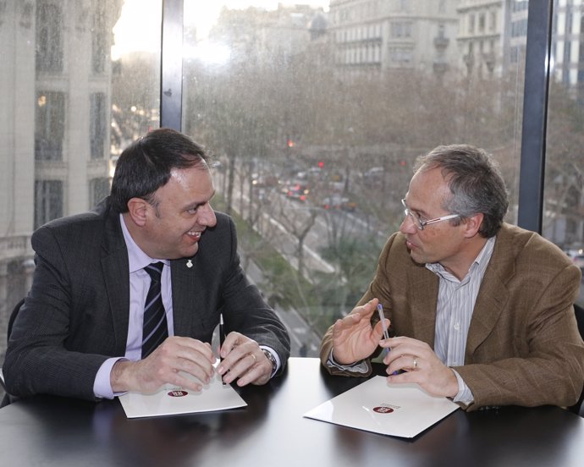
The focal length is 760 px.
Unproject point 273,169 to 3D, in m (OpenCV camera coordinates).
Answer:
(-0.10, -0.34, 4.04)

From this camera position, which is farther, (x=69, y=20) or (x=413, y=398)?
(x=69, y=20)

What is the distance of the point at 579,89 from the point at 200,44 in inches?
76.3

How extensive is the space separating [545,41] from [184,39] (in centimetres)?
180

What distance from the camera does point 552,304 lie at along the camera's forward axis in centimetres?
241

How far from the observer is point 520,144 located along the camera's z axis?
3.92 metres

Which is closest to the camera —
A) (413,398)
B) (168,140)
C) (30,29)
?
(413,398)

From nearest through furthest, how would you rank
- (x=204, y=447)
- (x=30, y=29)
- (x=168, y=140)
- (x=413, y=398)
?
(x=204, y=447), (x=413, y=398), (x=168, y=140), (x=30, y=29)

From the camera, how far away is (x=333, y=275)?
413 centimetres

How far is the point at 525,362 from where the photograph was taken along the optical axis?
225 cm

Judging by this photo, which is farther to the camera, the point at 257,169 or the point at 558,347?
the point at 257,169

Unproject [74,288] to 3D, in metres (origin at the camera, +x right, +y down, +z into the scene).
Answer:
(-0.71, 0.18, 2.47)

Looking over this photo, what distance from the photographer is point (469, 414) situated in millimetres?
2043

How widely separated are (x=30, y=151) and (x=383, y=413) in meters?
2.50

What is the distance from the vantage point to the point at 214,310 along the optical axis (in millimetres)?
2781

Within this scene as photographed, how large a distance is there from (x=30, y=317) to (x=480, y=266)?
1493 millimetres

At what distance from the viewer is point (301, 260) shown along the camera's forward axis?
413 cm

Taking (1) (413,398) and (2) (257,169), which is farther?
(2) (257,169)

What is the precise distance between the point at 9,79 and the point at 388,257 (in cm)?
211

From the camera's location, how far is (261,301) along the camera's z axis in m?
2.81

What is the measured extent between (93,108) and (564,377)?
8.60 feet

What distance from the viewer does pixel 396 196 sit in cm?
410

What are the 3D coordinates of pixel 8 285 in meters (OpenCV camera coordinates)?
(-1.44, 0.26, 3.86)
